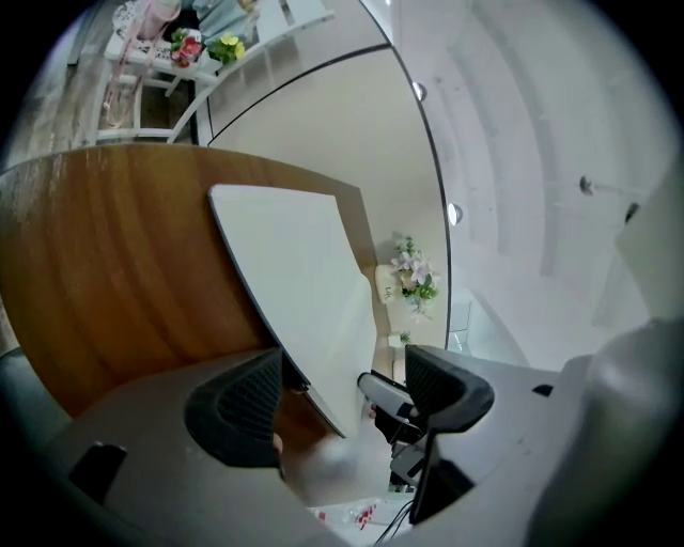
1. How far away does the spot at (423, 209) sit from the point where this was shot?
475 millimeters
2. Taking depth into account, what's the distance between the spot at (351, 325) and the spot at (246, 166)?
200 millimeters
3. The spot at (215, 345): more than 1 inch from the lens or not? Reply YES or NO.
YES
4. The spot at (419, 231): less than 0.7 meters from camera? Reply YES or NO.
YES
